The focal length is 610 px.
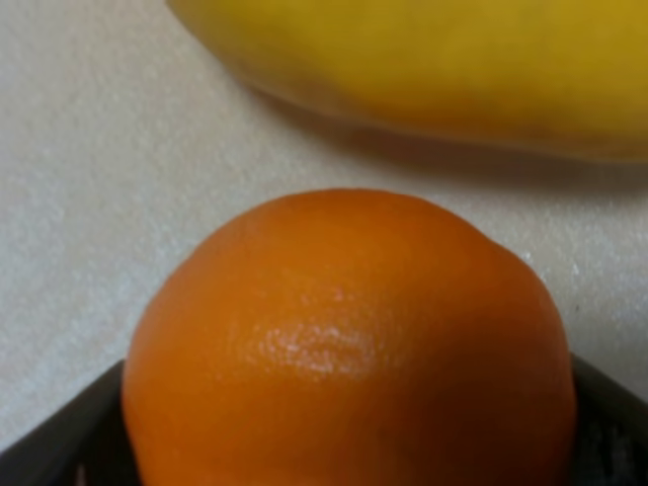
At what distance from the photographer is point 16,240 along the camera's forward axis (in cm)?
12.3

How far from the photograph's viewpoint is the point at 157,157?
11.7cm

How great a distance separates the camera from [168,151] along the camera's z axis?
0.383ft

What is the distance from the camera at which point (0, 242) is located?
12.3cm

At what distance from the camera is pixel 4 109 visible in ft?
0.380

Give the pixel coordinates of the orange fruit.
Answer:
(344, 345)

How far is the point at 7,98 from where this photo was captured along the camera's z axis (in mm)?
115

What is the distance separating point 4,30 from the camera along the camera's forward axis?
11.1cm
